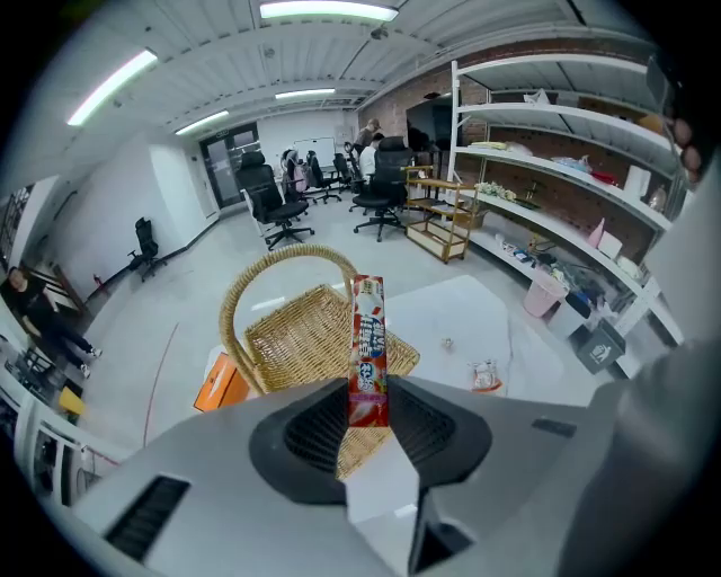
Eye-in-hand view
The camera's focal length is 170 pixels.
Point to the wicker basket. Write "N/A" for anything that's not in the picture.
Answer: (296, 335)
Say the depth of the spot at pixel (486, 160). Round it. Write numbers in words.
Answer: One hundred fifty-two centimetres.
